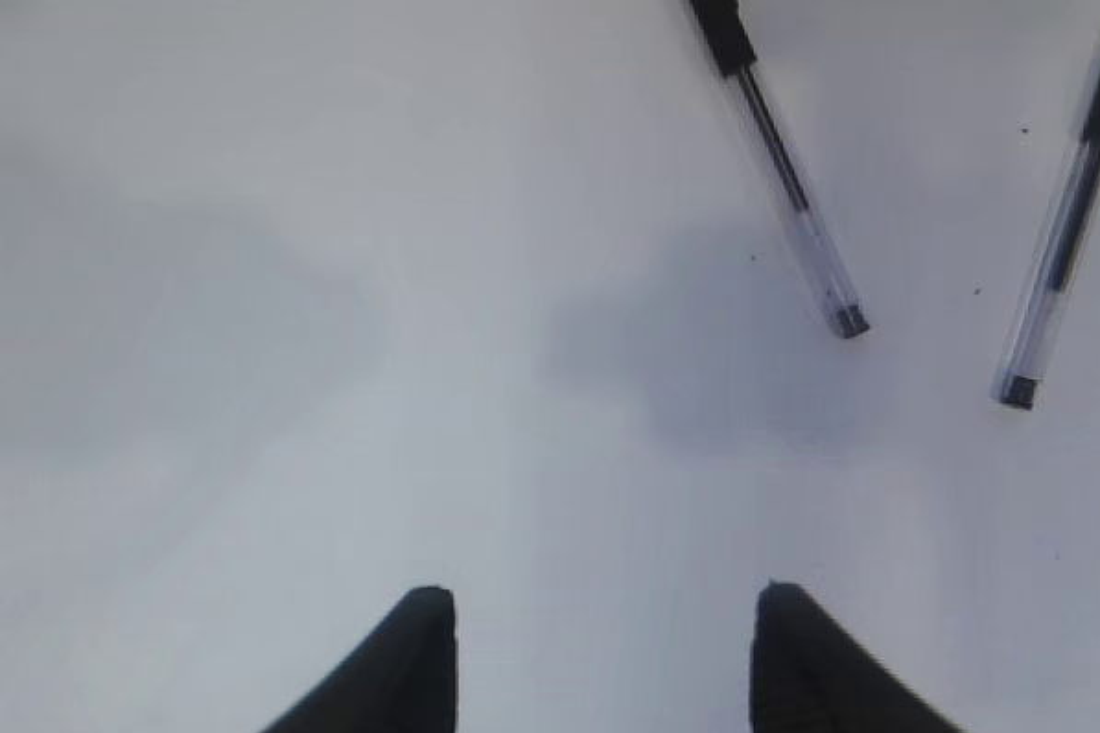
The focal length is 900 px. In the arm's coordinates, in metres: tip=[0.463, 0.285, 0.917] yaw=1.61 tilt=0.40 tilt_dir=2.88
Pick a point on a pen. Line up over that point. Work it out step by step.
Pen: pixel (726, 37)
Spot straight below the gripper: (540, 527)
Gap right in the image ≈ 0.052 m
Gap up in the image ≈ 0.140 m
Image right, in the arm's axes = (cos(yaw), sin(yaw)) = (cos(1.61), sin(1.61)) = (-0.039, 0.999)
Image up, in the arm's axes = (-sin(yaw), cos(yaw)) = (-0.999, -0.039)
Move = gap right × image right + gap up × image up = 0.052 × (-0.039, 0.999) + 0.140 × (-0.999, -0.039) = (-0.142, 0.046) m
New position = tip + move = (0.463, 0.285) + (-0.142, 0.046) = (0.321, 0.331) m
Distance to move = √((-0.142)² + 0.046²) = 0.149 m
Lined up already (within 0.02 m)? 0.149 ≥ 0.02, so no
